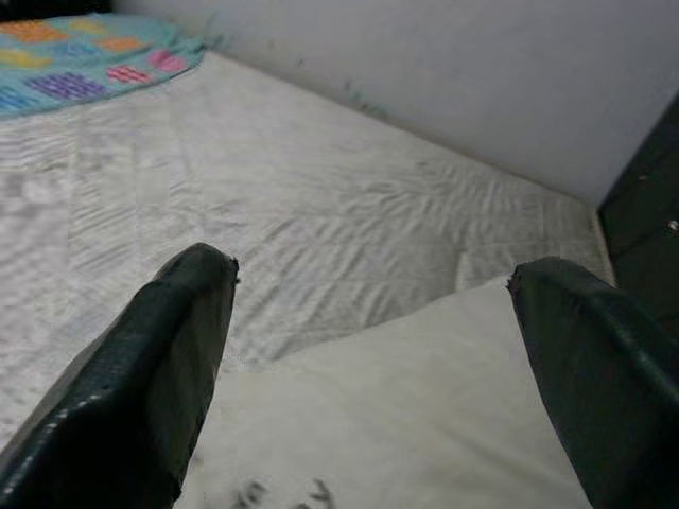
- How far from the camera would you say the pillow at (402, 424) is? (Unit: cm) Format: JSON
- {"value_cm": 34.3}
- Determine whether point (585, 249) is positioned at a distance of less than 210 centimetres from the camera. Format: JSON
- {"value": true}
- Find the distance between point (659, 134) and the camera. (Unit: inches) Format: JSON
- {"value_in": 40.4}
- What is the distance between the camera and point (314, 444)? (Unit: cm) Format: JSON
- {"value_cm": 33.2}
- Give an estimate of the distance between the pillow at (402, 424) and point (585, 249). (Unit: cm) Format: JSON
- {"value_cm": 81.5}
